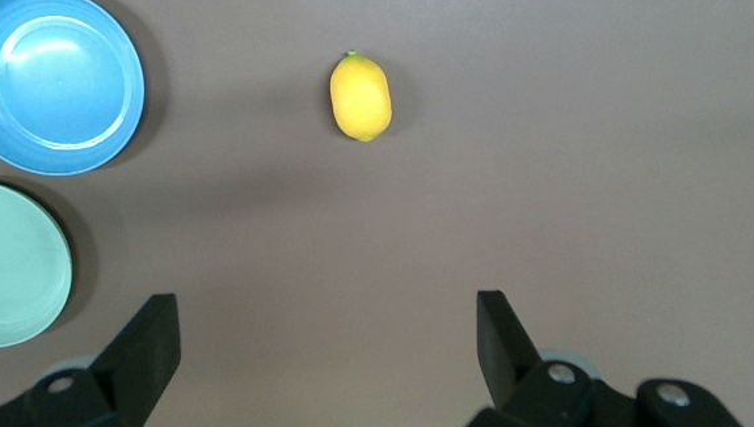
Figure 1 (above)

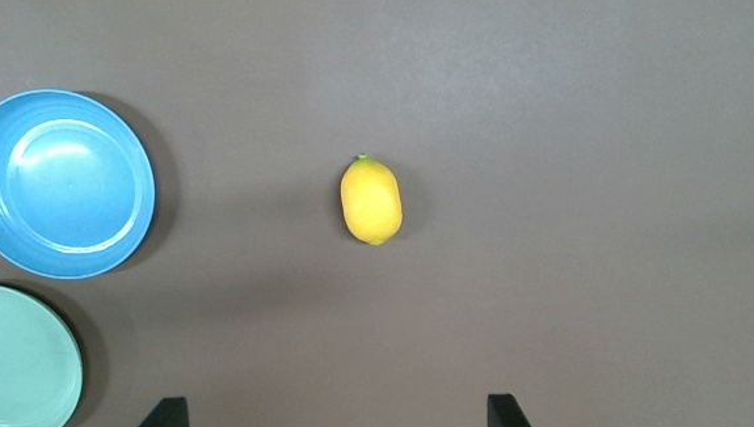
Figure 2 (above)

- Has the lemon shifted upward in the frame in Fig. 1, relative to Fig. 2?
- Yes
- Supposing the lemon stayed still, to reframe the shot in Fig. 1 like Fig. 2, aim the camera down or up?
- Up
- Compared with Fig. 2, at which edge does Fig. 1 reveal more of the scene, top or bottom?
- Bottom
